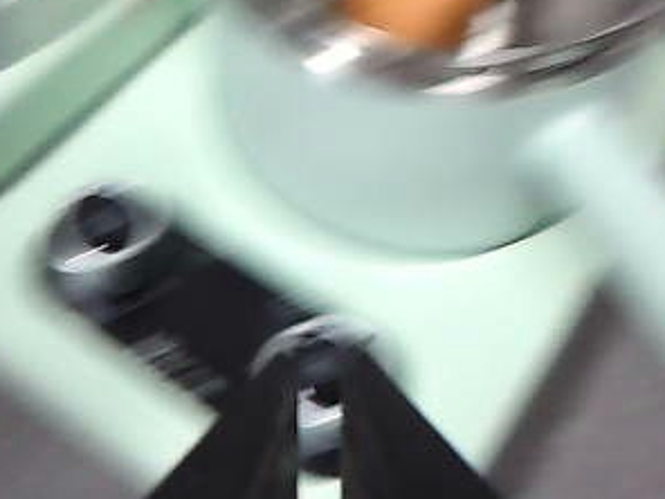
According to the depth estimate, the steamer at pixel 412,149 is 297 mm from the camera.
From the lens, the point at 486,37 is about 330 mm away.
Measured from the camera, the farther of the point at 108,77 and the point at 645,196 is the point at 108,77.
